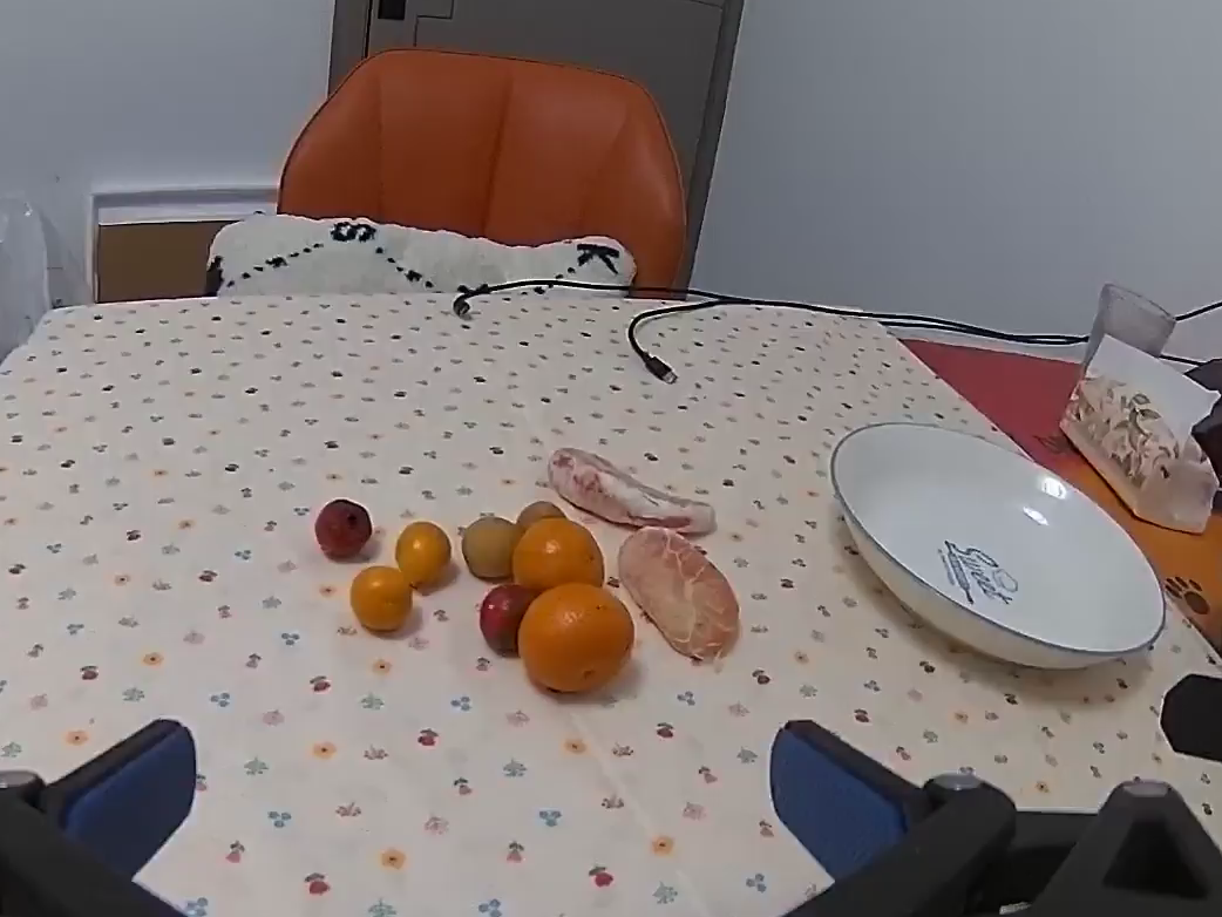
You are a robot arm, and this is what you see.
1. After a pan to centre the white plate at (1002, 555) that goes twice as far as needed, on which side of centre does the white plate at (1002, 555) end up, right or left?
Left
2. For someone being photographed and looking back at this camera, is the white plate at (1002, 555) on their left or right?
Left
